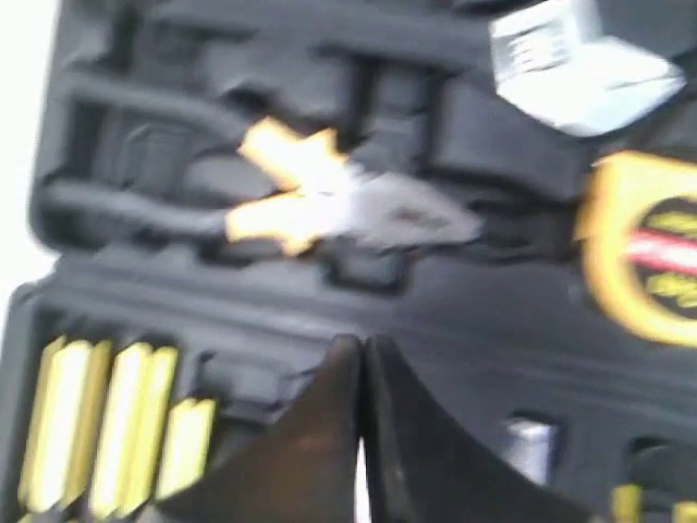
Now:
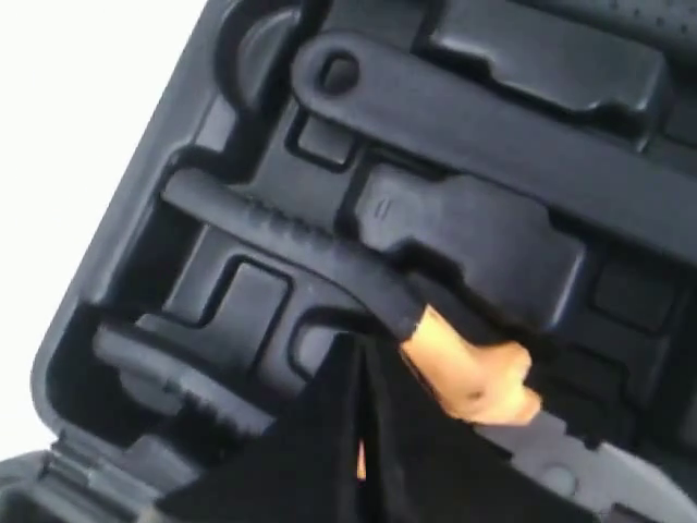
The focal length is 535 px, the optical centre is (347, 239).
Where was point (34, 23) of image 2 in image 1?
out of view
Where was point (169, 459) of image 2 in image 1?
[134, 252]
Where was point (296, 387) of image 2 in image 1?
[209, 200]
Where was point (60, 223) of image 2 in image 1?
[22, 143]
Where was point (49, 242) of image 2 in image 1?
[18, 158]
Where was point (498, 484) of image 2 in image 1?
on the gripper
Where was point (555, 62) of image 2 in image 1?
out of view
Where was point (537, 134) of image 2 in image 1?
out of view
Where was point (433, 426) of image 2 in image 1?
on the gripper
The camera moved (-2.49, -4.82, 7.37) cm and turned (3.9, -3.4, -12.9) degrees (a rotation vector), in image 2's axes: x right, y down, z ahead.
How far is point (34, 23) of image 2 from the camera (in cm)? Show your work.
Match in image 1: out of view, so can't triangulate
Depth ~ 18.2 cm
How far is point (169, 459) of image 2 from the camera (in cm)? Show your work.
Match in image 1: (134, 252)
Lens distortion: small
With the camera's turn undone = (134, 252) rotated by (-3.9, 3.4, 12.9) degrees = (168, 244)
Disparity in y = 244 - 459 = -215 px
Pixels from centre = 244 - 239 = 5 px
Depth = (focal length * move down - pixels from centre * move ahead) / disparity = (535 * (-4.82) - 5 * 7.37) / (-215) = (-2578.7 - 36.85) / (-215) = -2615.55 / (-215) = 12.2 cm
